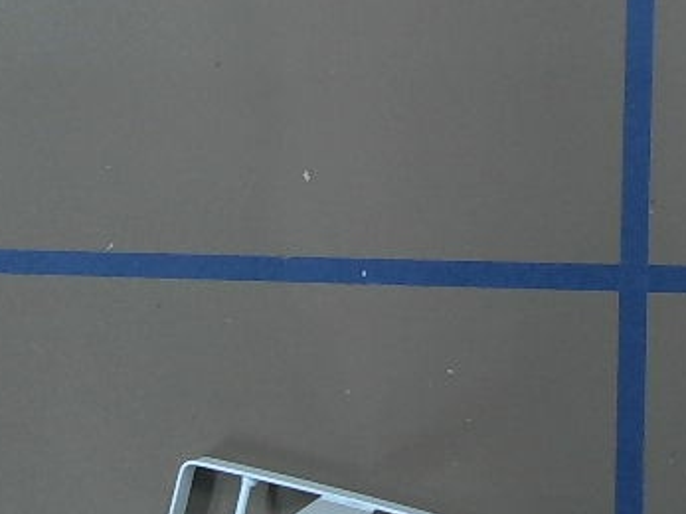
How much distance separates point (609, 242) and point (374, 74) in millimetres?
111

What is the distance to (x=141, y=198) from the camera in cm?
37.3

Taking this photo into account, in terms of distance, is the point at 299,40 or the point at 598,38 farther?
the point at 299,40

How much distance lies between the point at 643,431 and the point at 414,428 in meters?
0.083

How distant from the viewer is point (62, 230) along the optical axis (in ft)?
1.240

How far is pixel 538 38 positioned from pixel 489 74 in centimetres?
2.3

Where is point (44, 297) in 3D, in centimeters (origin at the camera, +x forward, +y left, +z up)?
(37.7, 12.1, -1.7)

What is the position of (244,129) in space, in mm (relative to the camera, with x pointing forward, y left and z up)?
(367, 39, 50)

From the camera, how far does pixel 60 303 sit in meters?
0.375

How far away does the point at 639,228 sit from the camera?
0.333 metres

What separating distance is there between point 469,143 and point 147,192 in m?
0.130

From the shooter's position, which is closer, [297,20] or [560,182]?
[560,182]

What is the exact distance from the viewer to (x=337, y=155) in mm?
358

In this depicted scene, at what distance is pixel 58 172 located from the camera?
0.381 m

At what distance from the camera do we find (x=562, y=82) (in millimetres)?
344

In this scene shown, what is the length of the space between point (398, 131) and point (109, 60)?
0.123m

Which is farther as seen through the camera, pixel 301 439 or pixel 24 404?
pixel 24 404

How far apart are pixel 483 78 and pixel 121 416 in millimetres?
193

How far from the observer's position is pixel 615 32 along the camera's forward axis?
13.46 inches

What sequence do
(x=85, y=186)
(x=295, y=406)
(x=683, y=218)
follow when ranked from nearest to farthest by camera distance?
(x=683, y=218) < (x=295, y=406) < (x=85, y=186)

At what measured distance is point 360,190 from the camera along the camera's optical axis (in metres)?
0.355

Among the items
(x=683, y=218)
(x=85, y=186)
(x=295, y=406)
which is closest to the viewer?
(x=683, y=218)

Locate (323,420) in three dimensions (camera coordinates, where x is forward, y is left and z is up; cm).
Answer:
(34.9, 0.8, -6.2)
